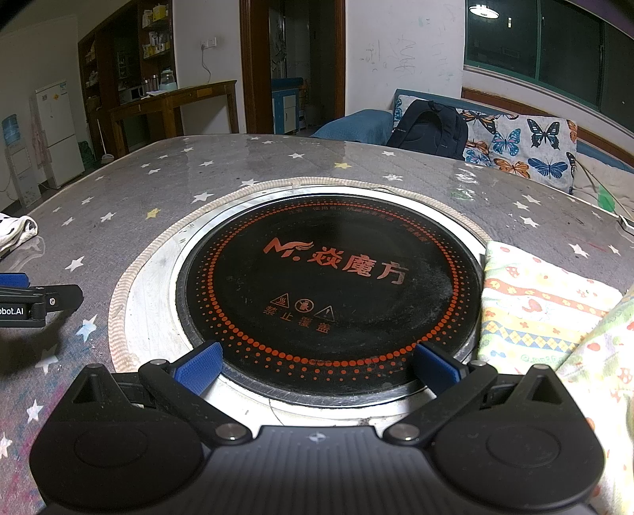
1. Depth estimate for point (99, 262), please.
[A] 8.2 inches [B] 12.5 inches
A
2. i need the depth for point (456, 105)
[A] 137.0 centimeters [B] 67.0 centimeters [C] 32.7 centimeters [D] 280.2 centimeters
A
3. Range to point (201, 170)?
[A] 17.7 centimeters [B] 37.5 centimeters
B
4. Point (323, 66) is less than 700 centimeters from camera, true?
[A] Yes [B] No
A
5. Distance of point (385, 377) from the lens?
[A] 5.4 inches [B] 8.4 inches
A
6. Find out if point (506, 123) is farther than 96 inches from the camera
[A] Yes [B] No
B
